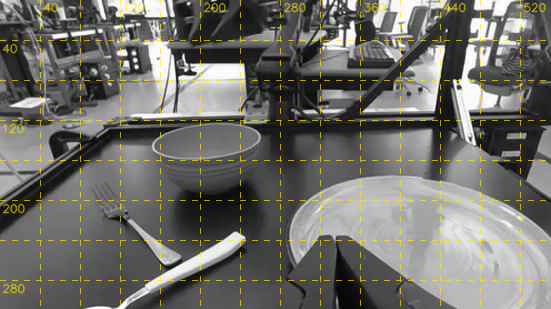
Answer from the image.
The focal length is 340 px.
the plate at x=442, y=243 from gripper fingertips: 293 mm
